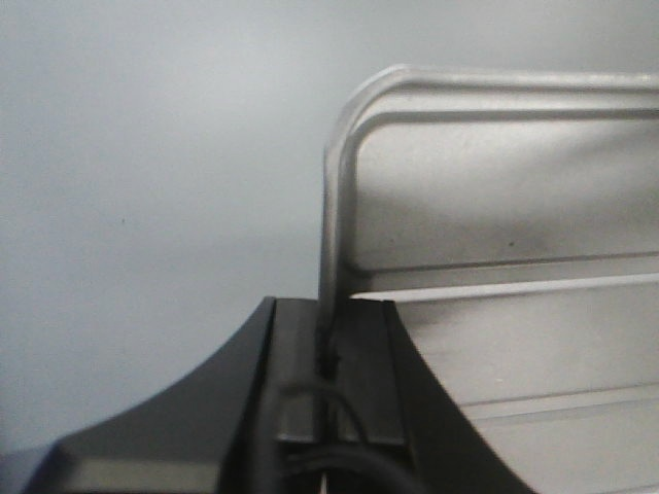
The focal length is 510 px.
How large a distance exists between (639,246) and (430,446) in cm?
13.5

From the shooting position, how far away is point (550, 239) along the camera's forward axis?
0.165 metres

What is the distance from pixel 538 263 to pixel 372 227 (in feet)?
0.226

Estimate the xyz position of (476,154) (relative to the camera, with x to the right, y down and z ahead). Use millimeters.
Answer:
(48, -20, 150)

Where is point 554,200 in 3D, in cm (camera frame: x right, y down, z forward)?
(7.7, -0.7, 16.1)

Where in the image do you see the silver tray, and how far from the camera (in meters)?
[493, 196], 0.154 meters

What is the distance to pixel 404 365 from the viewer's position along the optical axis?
0.091 m

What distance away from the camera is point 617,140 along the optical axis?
15.4 cm

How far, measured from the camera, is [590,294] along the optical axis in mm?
186

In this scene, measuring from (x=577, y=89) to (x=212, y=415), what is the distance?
13.0cm

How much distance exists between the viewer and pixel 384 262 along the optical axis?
14.8cm

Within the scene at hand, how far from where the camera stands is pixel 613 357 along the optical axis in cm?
19.4

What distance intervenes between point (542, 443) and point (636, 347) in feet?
0.183

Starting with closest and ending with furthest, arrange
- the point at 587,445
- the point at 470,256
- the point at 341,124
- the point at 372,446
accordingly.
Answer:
the point at 372,446 → the point at 341,124 → the point at 470,256 → the point at 587,445

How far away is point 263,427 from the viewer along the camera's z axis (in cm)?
7.7

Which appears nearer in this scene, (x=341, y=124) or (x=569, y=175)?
(x=341, y=124)

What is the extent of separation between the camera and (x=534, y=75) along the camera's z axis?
5.38 inches

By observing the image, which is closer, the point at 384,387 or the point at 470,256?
the point at 384,387
